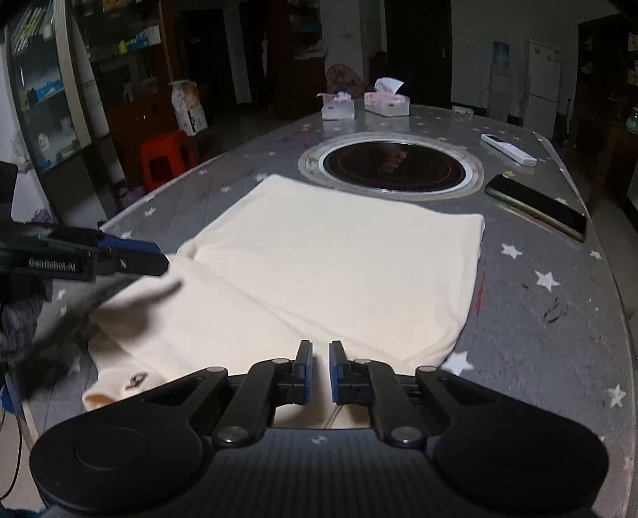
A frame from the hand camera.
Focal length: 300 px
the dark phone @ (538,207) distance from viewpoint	0.317 m
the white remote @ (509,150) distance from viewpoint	0.480 m
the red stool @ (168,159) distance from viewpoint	1.711 m
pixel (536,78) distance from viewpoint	2.501 m
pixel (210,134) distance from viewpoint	2.142 m
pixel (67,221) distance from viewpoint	1.323 m
